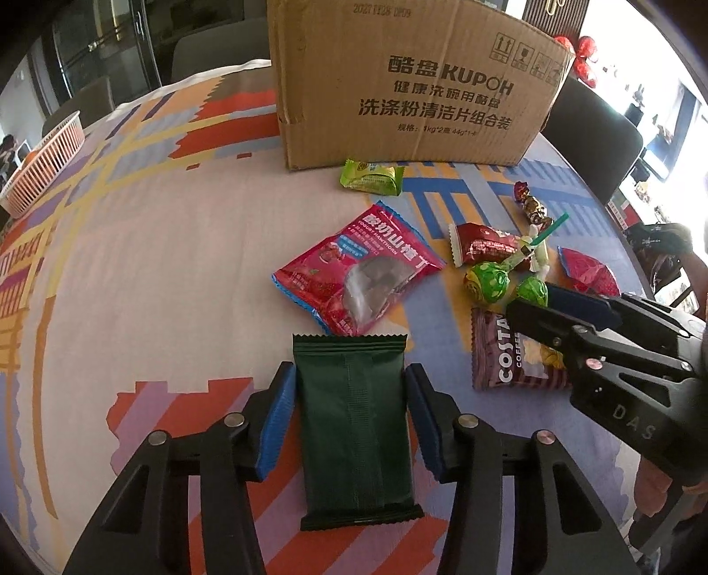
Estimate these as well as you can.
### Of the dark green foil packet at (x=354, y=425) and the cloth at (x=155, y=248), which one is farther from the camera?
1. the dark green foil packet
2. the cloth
2

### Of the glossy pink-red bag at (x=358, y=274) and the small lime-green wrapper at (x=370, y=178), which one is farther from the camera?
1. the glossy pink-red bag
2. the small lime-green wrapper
2

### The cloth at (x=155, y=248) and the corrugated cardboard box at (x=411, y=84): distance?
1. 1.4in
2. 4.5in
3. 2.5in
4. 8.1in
4

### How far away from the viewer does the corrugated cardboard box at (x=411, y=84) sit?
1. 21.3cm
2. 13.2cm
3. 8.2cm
2

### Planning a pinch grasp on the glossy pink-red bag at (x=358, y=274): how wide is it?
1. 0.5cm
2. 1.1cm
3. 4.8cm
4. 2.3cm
3

